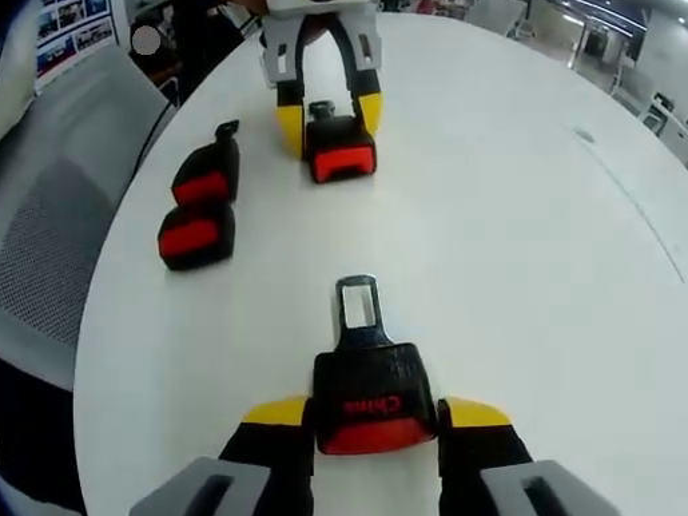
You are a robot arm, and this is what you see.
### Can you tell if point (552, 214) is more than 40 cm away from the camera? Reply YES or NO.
NO.

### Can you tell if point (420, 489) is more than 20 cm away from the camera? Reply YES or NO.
NO.

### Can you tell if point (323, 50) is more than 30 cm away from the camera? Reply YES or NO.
YES.

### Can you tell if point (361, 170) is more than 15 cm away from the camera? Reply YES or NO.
YES.

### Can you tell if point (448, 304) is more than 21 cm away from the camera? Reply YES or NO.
NO.

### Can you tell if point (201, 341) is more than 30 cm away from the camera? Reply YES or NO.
NO.

